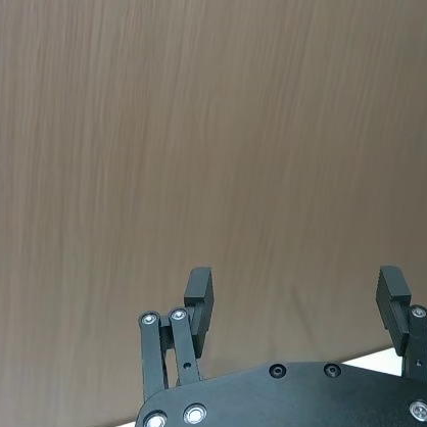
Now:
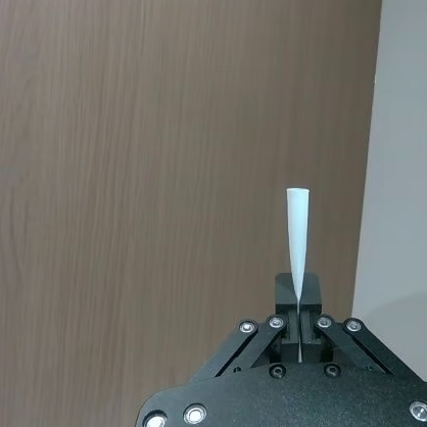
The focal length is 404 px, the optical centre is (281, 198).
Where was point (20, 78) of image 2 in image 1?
out of view
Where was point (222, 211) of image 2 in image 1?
[371, 139]
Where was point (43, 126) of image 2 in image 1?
[237, 38]
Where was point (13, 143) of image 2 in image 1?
[215, 51]
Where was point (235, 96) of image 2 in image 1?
[400, 25]
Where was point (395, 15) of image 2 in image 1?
out of view
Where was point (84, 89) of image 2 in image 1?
[271, 7]
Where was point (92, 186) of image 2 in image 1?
[267, 97]
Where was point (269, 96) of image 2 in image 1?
out of view
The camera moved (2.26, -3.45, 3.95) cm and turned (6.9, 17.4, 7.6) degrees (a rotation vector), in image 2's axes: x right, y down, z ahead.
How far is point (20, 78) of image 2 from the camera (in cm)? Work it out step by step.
In image 1: out of view, so can't triangulate
Depth by eye: about 31.9 cm
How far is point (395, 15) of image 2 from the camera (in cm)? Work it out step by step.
In image 1: out of view, so can't triangulate
Depth by eye: about 77.3 cm
